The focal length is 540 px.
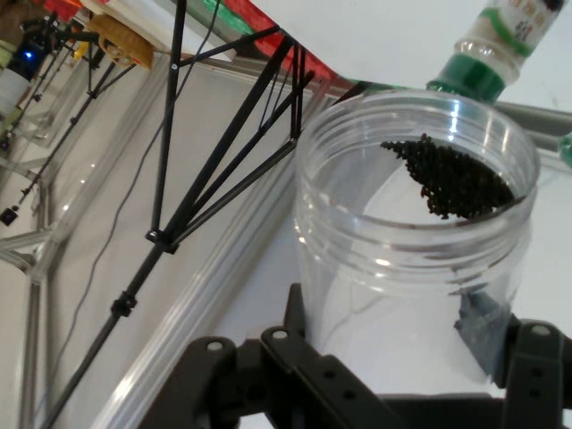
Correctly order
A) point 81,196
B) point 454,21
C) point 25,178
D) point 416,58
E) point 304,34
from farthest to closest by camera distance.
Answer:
point 25,178 → point 81,196 → point 304,34 → point 416,58 → point 454,21

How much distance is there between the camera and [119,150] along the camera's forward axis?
2.687 metres

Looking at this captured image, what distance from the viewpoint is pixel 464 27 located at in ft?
1.497

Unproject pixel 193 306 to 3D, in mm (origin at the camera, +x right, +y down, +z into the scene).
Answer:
(-200, 198, 1172)

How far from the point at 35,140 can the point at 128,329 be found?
306.3 cm

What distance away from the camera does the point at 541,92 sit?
1.586ft

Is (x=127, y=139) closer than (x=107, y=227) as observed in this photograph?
No

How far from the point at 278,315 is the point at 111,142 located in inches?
77.85

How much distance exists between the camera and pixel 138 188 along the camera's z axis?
2135 mm

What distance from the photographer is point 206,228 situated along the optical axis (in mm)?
1416

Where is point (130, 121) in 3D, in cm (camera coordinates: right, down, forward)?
(-78.6, -47.5, 274.2)

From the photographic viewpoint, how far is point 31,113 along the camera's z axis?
4.087m

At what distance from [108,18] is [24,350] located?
119.8 centimetres

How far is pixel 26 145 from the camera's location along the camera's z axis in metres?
4.068

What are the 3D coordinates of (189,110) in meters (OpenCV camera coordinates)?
(-0.380, -0.415, 2.148)

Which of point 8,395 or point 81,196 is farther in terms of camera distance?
point 81,196

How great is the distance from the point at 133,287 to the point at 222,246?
28.0 centimetres

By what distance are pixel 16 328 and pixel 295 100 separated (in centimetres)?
164.3

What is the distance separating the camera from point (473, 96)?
0.287m

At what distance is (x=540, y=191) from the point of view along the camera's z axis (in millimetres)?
726

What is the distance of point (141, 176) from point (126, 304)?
1.329 m

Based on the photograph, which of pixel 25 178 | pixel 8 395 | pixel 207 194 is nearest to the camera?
pixel 207 194

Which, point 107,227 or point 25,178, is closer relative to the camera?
point 107,227
